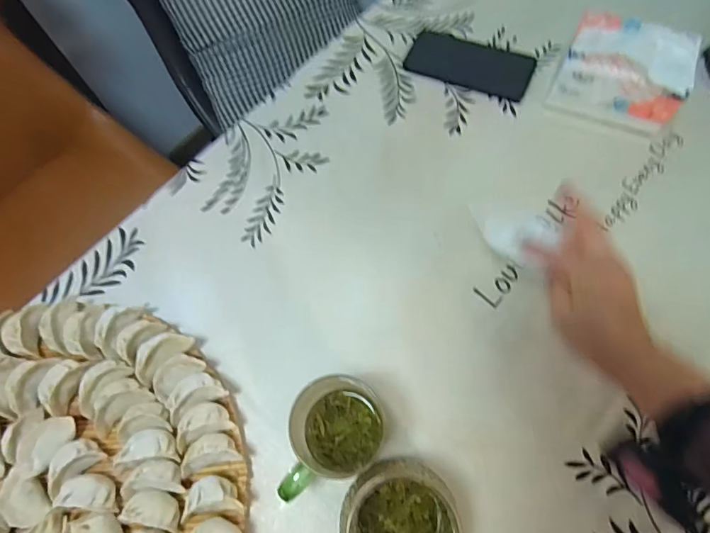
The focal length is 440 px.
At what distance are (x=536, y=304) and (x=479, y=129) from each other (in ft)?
0.760

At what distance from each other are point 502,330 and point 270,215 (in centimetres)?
27.9

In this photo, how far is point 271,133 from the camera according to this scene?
545 millimetres

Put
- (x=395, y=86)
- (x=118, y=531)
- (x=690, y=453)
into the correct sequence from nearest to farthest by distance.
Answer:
(x=690, y=453) < (x=118, y=531) < (x=395, y=86)

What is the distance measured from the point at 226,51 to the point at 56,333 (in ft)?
2.132

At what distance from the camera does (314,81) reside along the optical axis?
57.8 centimetres

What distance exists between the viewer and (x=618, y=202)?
49.0 centimetres

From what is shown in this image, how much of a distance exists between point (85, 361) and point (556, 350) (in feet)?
1.477

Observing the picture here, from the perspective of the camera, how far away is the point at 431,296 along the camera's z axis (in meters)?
0.453

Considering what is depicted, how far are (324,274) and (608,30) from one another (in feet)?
1.366

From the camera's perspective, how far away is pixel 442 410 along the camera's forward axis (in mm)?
407

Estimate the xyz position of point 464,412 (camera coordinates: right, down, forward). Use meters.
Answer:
(0.102, 0.136, 0.405)

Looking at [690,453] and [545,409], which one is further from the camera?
[545,409]

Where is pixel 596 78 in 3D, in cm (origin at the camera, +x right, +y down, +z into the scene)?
(27.0, -21.0, 48.6)

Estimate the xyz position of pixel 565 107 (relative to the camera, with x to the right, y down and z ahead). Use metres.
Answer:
(0.258, -0.196, 0.535)

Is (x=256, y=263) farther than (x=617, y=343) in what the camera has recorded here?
Yes

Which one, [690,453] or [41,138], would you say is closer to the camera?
[690,453]

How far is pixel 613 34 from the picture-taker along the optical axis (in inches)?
19.03

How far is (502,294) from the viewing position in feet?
1.465

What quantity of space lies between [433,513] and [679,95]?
48.5cm

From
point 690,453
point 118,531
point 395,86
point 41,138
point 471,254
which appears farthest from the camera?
point 41,138

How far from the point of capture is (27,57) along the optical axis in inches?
33.73

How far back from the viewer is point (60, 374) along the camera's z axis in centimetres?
40.2
